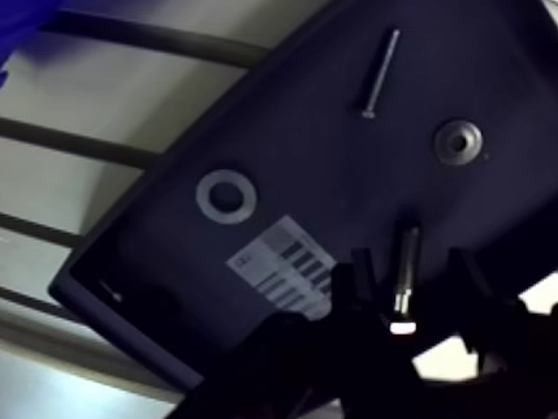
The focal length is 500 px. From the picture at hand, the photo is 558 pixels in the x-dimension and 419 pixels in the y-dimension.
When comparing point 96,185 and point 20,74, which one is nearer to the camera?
point 20,74

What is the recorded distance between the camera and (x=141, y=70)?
0.18 m

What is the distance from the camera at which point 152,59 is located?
6.82 inches

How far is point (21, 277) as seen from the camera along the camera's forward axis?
234 mm

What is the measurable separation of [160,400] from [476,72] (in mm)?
222

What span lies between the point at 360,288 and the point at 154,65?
0.11 meters

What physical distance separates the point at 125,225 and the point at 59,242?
46 mm

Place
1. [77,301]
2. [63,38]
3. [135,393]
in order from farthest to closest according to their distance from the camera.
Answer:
[135,393], [77,301], [63,38]

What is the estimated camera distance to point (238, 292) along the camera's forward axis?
0.21m

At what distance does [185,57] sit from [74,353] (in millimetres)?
176

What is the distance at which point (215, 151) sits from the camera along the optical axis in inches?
7.19

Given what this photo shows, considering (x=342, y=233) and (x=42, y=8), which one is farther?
(x=342, y=233)

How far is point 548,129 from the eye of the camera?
165 mm

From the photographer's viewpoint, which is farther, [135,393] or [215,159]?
[135,393]

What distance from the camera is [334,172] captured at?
18.2 cm

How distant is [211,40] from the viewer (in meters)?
0.17

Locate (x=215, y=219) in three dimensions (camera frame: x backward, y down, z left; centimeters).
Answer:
(-19.3, 0.4, 2.5)

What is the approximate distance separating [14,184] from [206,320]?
0.11 meters

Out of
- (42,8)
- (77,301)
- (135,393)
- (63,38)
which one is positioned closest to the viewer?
(42,8)

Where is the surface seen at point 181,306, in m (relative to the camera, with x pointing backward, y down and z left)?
(-0.223, 0.044, 0.045)

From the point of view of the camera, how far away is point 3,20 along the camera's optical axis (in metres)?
0.12

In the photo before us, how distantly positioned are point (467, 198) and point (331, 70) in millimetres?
72

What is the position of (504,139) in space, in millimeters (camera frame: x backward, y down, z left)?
(-170, -26, -82)
